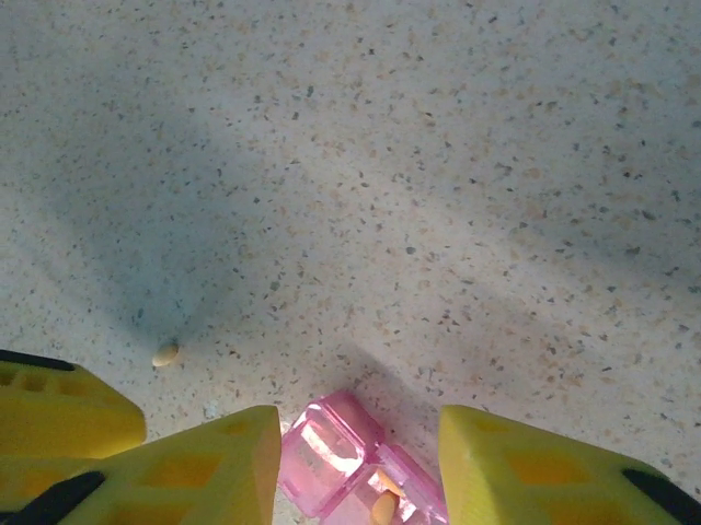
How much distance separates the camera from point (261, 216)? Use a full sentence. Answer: The camera sees point (261, 216) at a depth of 19.0 centimetres.
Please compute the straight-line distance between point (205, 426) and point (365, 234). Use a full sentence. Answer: The estimated distance from point (365, 234) to point (205, 426) is 10.6 centimetres.
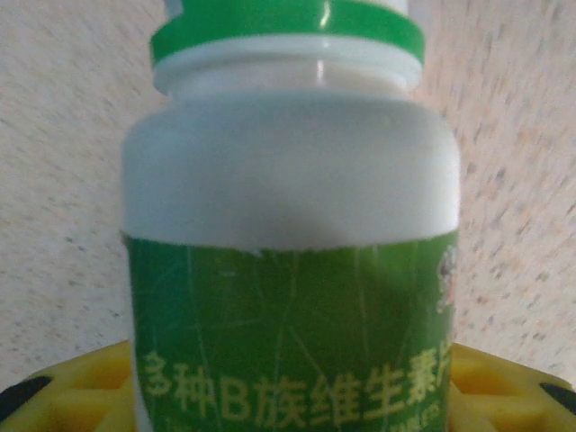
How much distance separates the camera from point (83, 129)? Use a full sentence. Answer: The camera sees point (83, 129) at a depth of 21.7 centimetres.
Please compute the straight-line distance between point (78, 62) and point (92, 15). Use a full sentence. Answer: The estimated distance from point (92, 15) to point (78, 62) is 3.0 centimetres.
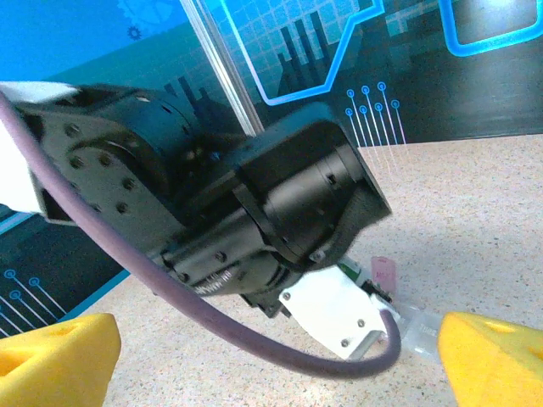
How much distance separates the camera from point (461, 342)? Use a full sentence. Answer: The camera sees point (461, 342) at a depth of 8.3 centimetres.
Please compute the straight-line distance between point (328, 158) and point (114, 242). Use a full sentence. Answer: The estimated distance from point (114, 242) to point (328, 158) is 9.8 centimetres.
